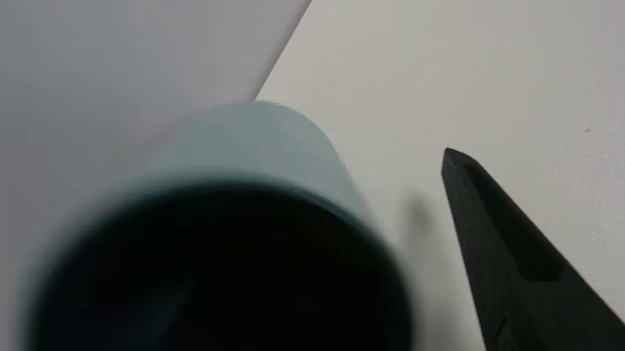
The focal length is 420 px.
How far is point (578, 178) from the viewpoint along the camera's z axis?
5.73 inches

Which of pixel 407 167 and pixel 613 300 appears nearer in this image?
pixel 613 300

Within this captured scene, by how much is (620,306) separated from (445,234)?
61 millimetres

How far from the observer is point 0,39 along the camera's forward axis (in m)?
0.286

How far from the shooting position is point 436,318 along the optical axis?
6.15 inches

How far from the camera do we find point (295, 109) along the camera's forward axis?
206 millimetres

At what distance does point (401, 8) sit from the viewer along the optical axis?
0.654 ft

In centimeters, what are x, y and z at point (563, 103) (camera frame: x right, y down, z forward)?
(9.7, -2.8, 15.5)

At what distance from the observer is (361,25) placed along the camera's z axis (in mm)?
204

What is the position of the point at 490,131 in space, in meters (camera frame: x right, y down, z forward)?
(0.072, -0.018, 0.165)

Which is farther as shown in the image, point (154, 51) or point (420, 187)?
point (154, 51)

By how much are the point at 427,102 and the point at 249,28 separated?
99 mm

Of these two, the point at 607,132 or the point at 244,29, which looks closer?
the point at 607,132

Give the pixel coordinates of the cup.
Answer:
[247,150]

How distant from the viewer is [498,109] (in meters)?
0.166

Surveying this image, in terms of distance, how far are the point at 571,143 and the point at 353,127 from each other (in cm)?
9.0

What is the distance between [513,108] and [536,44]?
0.098 ft

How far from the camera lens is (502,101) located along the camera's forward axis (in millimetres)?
166
